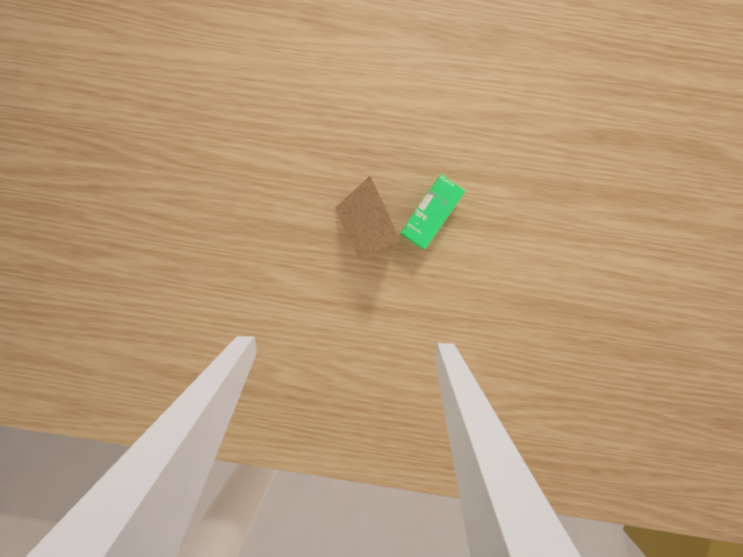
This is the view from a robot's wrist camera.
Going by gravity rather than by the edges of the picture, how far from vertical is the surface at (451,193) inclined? approx. 90 deg
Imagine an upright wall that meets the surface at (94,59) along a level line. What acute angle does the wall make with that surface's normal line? approx. 0 deg
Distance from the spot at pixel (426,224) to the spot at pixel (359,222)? approx. 79 millimeters
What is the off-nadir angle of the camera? approx. 5 deg
